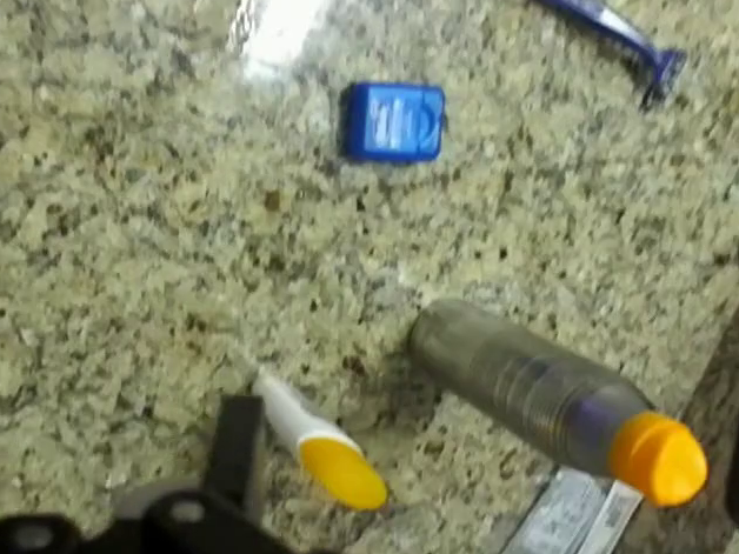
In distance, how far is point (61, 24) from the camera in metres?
0.40

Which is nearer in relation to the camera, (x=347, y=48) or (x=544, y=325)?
(x=347, y=48)

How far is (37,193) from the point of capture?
41.1cm

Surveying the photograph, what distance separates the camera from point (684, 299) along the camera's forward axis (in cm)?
59.4

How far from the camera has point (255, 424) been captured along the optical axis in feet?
0.47

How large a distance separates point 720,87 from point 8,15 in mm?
422

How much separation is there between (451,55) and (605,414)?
0.22m

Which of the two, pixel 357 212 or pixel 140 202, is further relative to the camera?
pixel 357 212

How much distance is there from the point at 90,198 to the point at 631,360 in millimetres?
368

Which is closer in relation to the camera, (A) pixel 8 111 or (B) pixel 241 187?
(A) pixel 8 111

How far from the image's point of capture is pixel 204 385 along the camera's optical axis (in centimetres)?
46.3

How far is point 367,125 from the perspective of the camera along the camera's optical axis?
0.45 meters

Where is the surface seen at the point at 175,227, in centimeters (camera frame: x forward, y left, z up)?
(43.9, 9.9, 2.5)

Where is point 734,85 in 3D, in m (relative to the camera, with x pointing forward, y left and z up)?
(0.569, -0.234, 0.122)

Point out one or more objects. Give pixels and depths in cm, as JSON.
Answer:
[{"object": "blue box", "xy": [393, 121], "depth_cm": 45.8}, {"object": "yellow-capped white bottle", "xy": [314, 438], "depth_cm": 39.6}, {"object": "tabletop", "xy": [5, 316], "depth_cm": 41.6}, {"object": "taller silver canister", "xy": [557, 406], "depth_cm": 38.9}]

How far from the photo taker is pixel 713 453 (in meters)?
0.59

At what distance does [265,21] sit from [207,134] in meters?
0.06

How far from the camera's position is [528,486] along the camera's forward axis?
0.57 metres
